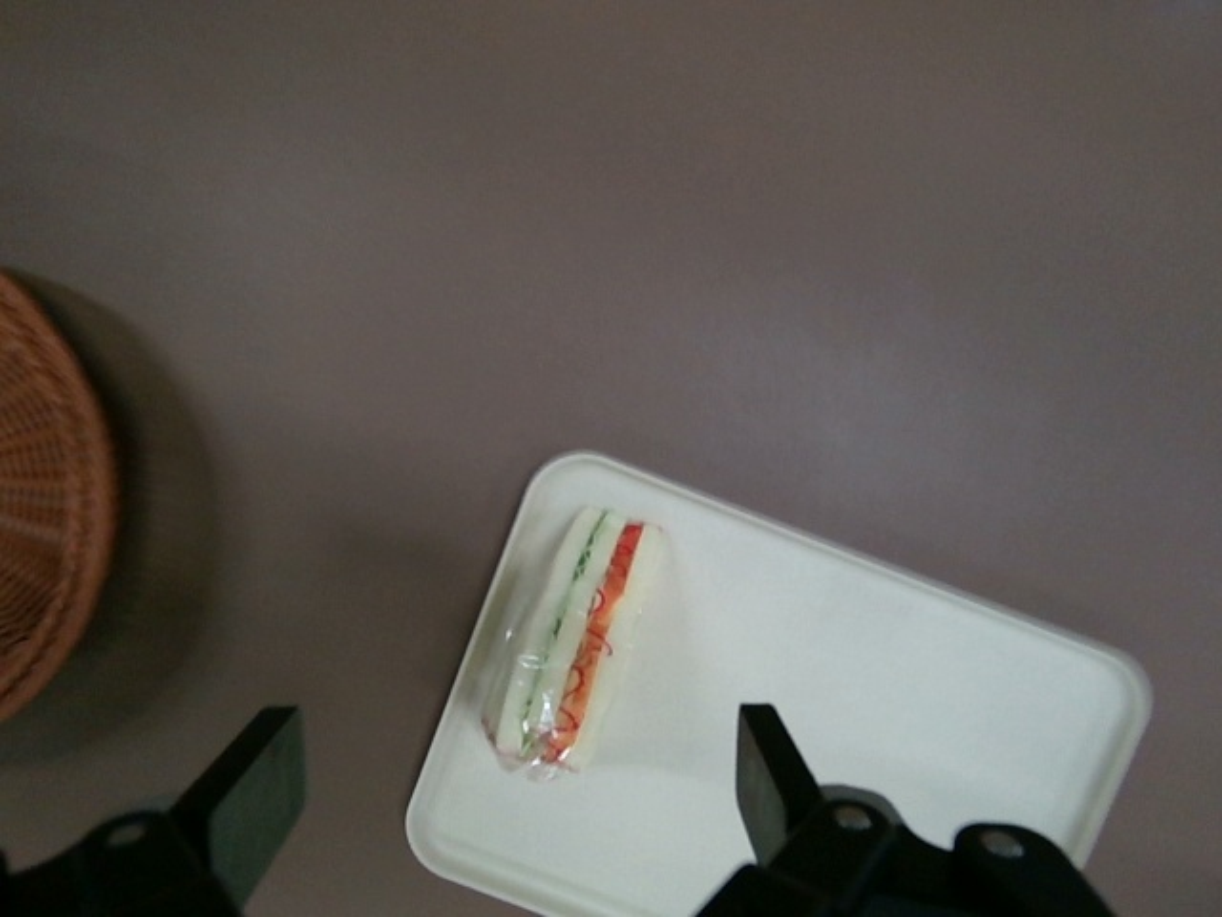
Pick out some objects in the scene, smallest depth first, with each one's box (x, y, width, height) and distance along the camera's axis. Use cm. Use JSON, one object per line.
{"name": "wrapped sandwich", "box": [483, 508, 180, 270], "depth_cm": 40.5}
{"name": "brown wicker basket", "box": [0, 273, 116, 447], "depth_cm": 41.4}
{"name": "white plastic tray", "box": [407, 453, 742, 464], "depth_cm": 42.6}

